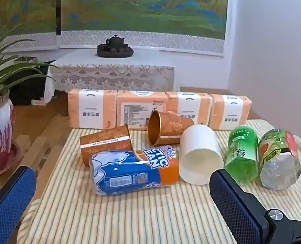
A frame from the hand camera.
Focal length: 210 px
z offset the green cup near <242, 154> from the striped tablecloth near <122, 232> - 0.092 m
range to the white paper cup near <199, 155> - 0.325 m
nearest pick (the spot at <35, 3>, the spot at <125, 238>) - the spot at <125, 238>
